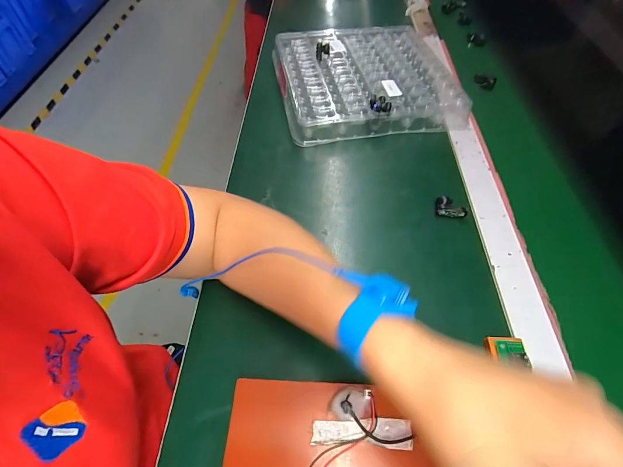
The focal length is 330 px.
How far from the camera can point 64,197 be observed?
0.187 metres

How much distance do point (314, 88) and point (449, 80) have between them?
0.199 meters

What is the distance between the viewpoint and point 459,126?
0.463m

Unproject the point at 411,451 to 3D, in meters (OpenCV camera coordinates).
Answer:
(0.073, 0.159, 0.238)

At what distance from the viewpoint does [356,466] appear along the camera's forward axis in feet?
0.763

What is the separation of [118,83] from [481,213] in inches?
83.71

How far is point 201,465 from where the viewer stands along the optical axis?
0.802 ft

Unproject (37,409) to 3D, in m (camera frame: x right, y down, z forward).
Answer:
(-0.141, 0.091, 0.167)

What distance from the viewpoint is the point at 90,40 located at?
1722mm

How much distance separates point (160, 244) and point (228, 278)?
0.244 feet

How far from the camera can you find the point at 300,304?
0.244 metres

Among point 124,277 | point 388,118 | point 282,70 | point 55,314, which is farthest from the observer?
point 282,70

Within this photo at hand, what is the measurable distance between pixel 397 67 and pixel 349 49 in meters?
0.091

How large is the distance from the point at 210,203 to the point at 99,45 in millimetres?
2065

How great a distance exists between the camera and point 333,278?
20.3 cm

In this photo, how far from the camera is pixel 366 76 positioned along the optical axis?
19.92 inches

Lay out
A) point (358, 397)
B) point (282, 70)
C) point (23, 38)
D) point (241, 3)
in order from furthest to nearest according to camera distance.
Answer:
point (23, 38) > point (241, 3) > point (282, 70) > point (358, 397)

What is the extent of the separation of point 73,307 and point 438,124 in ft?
1.529

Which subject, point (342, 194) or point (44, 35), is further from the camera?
point (44, 35)

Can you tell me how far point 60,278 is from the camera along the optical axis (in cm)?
18.5

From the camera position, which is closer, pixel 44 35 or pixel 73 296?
pixel 73 296

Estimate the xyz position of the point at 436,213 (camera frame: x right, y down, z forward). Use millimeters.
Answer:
(144, -23, 376)

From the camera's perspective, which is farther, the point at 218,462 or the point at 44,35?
the point at 44,35
